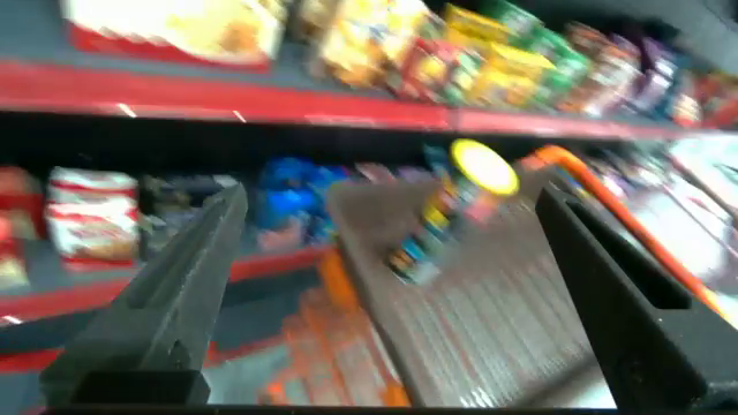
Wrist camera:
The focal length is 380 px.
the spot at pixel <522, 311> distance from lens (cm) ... 59.4
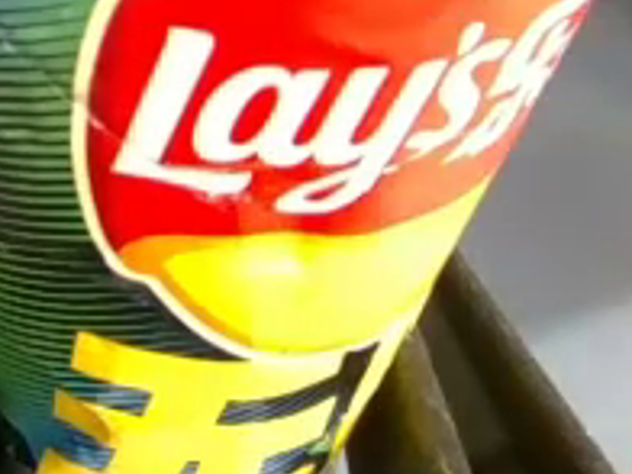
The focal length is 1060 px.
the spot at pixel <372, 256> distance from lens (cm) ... 7.1
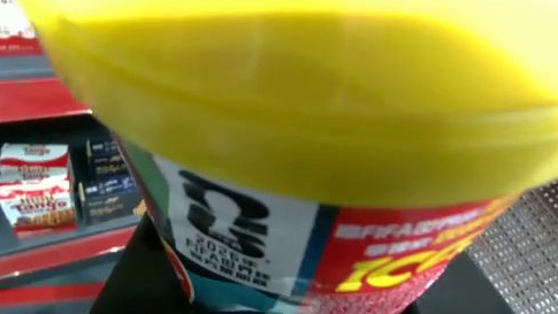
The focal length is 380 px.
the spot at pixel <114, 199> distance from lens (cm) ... 64.9
